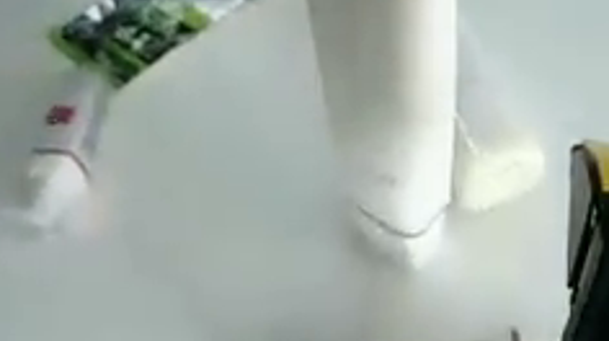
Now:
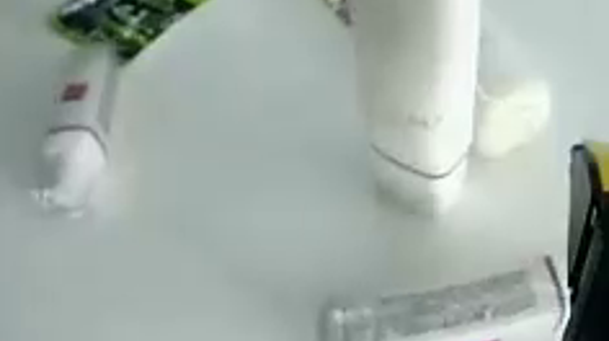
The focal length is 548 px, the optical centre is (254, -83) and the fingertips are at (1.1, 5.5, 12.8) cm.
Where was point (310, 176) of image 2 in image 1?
[288, 218]
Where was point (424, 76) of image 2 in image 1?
[391, 133]
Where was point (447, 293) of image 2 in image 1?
out of view
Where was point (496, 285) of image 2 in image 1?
out of view
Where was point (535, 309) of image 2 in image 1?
out of view
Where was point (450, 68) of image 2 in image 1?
[419, 125]
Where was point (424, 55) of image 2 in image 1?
[391, 111]
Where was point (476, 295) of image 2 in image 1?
out of view
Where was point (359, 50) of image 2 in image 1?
[328, 99]
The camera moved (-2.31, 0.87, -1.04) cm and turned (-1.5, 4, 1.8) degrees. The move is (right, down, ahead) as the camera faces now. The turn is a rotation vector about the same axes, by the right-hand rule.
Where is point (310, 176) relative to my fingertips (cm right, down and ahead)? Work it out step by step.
In image 1: (288, 218)
Lens distortion: large, but it has little effect on this depth
Without the rotation = (288, 218) rotated by (1.5, -4, -1.8) degrees = (259, 198)
Disparity in x = 259 - 310 = -51 px
Pixels from centre = 259 - 254 = 5 px
Depth = (focal length · move right - pixels from centre · move ahead) / disparity = (548 · (-2.31) - 5 · (-1.04)) / (-51) = (-1265.88 - (-5.2)) / (-51) = -1260.68 / (-51) = 24.7 cm
Right of the camera ≈ 2.8 cm
Down from the camera ≈ 12.7 cm
From the fingertips = (right, down, depth) - fingertips = (2.8, 12.7, 24.7) - (1.1, 5.5, 12.8) = (1.7, 7.2, 11.9) cm
If I closed now, would that point be between the fingertips? no
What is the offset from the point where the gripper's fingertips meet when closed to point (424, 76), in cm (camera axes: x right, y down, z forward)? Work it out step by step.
In image 1: (391, 133)
Lens distortion: large, but it has little effect on this depth
Without the rotation = (391, 133) rotated by (1.5, -4, -1.8) degrees = (356, 110)
Disparity in x = 356 - 424 = -68 px
Pixels from centre = 356 - 254 = 102 px
Depth = (focal length · move right - pixels from centre · move ahead) / disparity = (548 · (-2.31) - 102 · (-1.04)) / (-68) = (-1265.88 - (-106.08)) / (-68) = -1159.8 / (-68) = 17.1 cm
Right of the camera ≈ 5.7 cm
Down from the camera ≈ 5.3 cm
From the fingertips = (right, down, depth) - fingertips = (5.7, 5.3, 17.1) - (1.1, 5.5, 12.8) = (4.6, -0.2, 4.3) cm
If I closed now, would that point be between the fingertips? no
